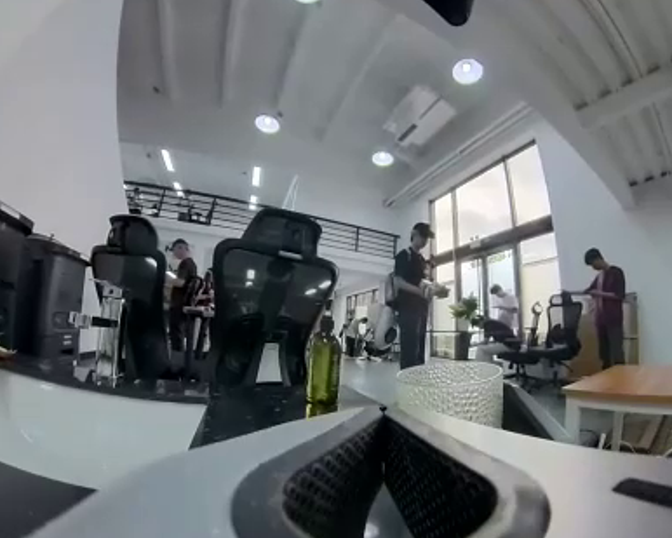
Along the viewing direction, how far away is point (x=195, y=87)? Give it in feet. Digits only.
16.3

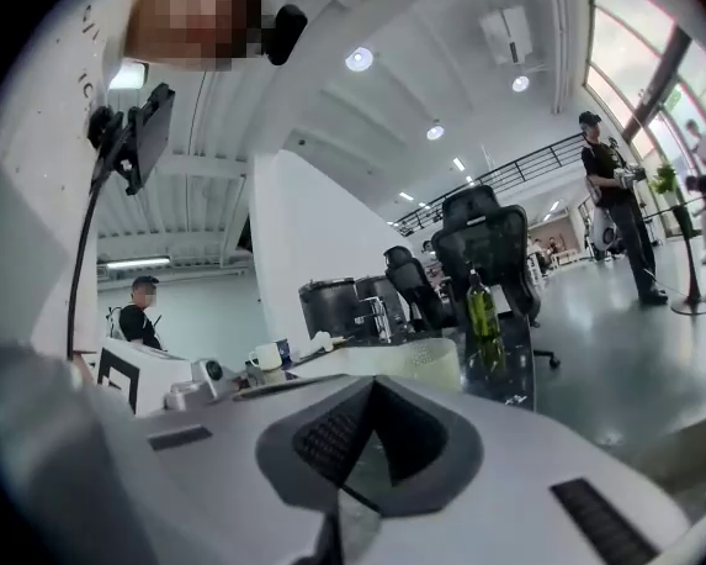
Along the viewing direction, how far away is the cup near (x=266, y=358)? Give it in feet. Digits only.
2.1

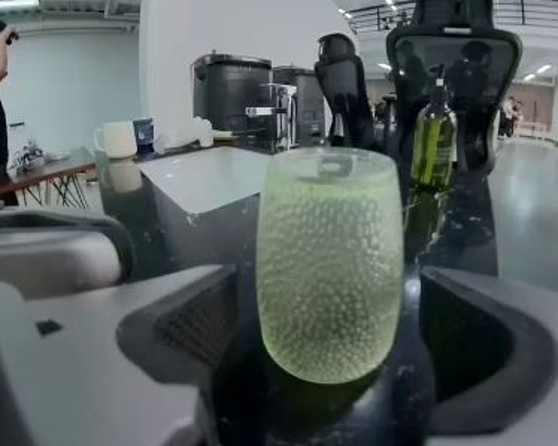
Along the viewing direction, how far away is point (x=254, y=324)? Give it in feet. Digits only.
0.5

